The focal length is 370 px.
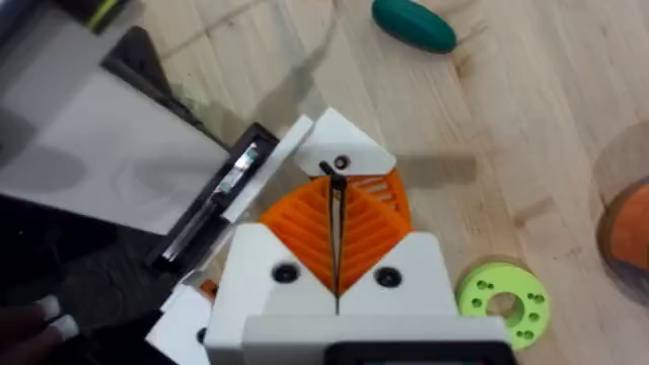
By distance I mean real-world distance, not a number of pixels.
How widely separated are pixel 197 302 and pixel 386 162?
0.14m

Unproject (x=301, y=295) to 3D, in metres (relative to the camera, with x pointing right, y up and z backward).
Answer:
(-0.008, -0.036, -0.112)

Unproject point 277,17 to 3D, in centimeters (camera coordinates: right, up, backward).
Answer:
(-5.5, 16.9, -39.3)

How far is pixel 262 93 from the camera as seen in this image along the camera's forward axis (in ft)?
1.30

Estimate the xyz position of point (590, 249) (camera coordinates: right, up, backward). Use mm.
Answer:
(268, -75, -379)

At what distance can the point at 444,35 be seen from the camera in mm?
358

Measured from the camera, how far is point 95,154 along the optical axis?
0.14 metres

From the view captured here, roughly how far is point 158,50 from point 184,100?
0.203 feet

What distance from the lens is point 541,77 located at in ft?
1.23

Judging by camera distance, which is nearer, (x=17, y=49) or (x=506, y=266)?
(x=17, y=49)

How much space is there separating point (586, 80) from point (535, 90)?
50 millimetres

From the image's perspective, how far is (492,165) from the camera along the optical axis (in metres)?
0.38

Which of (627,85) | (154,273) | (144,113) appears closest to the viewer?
(144,113)

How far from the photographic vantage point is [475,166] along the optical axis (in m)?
0.38

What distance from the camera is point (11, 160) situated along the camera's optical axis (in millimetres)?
123

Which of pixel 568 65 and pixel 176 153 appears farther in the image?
pixel 568 65

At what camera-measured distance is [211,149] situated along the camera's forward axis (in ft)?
0.61

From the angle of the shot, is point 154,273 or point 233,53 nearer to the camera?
point 154,273

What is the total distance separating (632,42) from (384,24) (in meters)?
0.24

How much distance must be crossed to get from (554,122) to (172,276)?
1.229ft

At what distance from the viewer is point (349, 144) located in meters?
0.21

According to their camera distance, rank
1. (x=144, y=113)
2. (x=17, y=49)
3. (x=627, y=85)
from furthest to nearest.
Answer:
(x=627, y=85) → (x=144, y=113) → (x=17, y=49)

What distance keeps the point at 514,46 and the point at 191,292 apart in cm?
37.1
